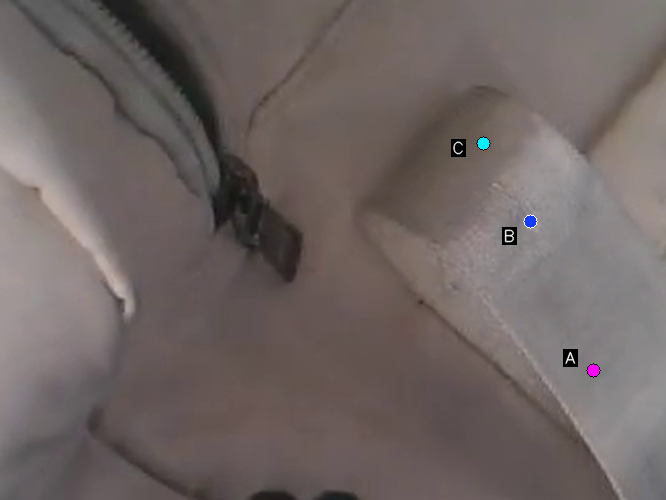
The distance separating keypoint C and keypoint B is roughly 0.8 inches.
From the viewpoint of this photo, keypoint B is 8.4 inches away.
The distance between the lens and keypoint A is 8.6 inches.
